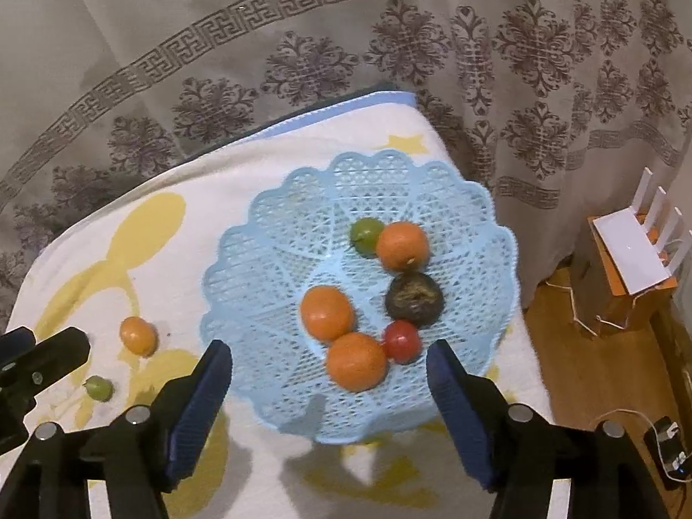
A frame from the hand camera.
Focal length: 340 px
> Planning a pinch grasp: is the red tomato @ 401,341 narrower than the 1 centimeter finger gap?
Nope
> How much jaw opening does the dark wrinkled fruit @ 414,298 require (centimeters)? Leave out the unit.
4.0
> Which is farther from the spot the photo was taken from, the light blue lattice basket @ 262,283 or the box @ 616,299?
box
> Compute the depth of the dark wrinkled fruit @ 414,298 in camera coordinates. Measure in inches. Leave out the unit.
8.6
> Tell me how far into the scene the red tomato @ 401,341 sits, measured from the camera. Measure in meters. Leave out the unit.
0.205
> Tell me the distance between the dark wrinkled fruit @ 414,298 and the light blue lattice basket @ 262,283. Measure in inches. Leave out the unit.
4.8
